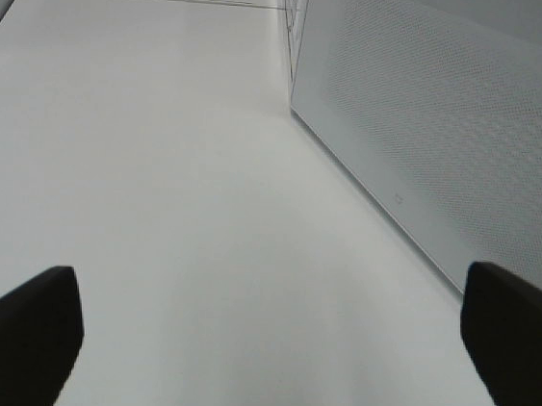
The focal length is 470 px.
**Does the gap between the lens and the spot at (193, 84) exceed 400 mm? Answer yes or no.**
Yes.

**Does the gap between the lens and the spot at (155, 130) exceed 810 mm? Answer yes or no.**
No.

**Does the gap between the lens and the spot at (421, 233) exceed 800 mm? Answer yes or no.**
No.

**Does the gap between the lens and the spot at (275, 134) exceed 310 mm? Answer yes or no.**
Yes.

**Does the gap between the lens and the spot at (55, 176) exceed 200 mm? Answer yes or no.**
Yes.

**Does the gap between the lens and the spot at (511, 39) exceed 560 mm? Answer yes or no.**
No.

